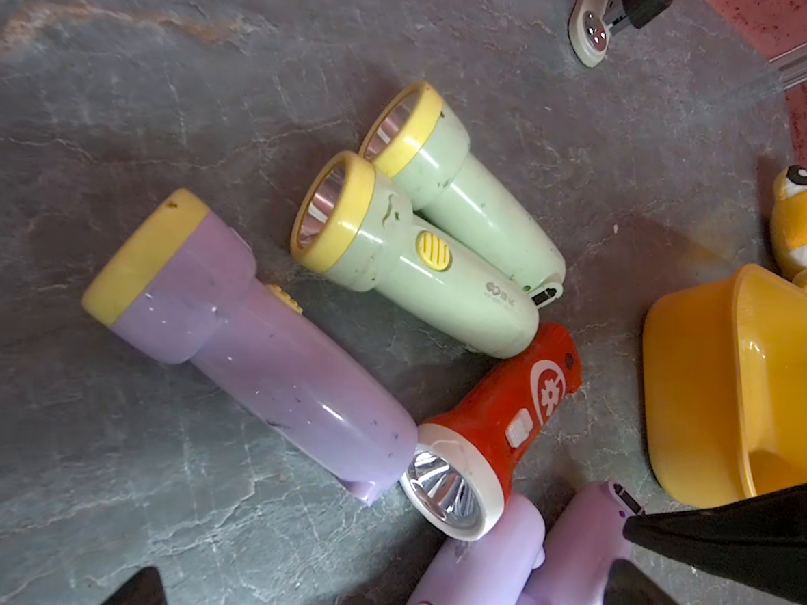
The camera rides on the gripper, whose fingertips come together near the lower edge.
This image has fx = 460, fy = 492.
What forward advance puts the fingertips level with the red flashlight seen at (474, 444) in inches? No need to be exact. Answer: Estimated 3 in.
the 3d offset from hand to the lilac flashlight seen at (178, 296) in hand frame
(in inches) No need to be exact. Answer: About 2 in to the left, 1 in up and 2 in forward.
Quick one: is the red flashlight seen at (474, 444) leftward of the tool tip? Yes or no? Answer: No.
